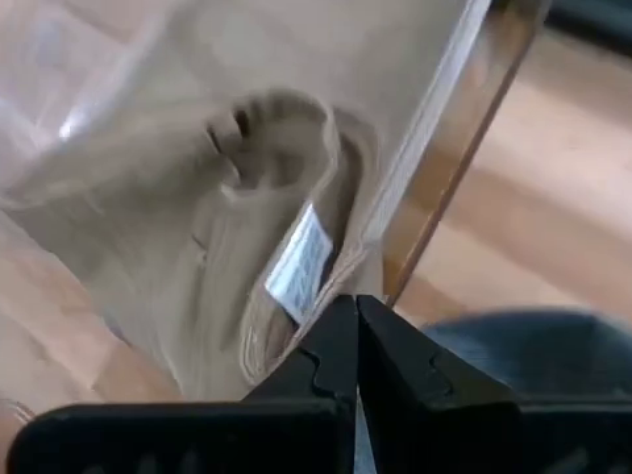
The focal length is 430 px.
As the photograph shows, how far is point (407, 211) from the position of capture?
20.5cm

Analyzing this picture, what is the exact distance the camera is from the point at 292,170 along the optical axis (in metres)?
0.21

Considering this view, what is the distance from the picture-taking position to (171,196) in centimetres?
23.4

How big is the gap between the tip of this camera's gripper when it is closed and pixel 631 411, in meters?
0.08

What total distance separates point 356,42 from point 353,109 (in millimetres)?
38

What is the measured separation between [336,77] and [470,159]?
0.264ft

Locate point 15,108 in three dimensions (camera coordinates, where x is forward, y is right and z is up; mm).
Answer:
(287, -202, 86)

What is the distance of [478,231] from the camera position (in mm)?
194

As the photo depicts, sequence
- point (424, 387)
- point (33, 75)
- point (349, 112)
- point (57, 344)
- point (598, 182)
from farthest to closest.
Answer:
point (33, 75), point (57, 344), point (349, 112), point (598, 182), point (424, 387)

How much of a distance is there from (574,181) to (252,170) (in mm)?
152

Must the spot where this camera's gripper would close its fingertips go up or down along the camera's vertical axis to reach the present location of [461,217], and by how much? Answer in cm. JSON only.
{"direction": "up", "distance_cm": 2.8}

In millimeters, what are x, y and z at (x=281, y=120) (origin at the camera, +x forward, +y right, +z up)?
(221, -18, 60)

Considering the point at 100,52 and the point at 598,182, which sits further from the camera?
the point at 100,52

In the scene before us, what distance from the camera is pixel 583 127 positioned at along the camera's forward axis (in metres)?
0.19

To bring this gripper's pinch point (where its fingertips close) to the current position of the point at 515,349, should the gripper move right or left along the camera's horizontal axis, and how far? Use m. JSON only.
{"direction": "right", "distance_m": 0.068}

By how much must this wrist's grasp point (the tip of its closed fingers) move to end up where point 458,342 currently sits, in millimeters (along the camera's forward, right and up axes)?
(71, 49, -26)

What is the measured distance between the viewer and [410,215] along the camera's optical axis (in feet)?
0.67

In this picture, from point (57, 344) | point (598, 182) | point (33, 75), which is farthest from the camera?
point (33, 75)

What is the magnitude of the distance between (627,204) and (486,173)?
58mm

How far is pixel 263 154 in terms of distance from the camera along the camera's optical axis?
0.22 m

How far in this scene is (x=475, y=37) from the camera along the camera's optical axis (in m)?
0.20

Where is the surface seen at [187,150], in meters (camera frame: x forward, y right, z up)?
(0.229, -0.068, 0.046)

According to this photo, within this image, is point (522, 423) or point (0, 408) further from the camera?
point (0, 408)

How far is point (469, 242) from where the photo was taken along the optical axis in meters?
0.19

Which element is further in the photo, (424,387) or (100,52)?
(100,52)

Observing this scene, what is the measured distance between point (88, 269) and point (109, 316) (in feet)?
0.10

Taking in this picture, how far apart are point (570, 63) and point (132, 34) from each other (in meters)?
0.24
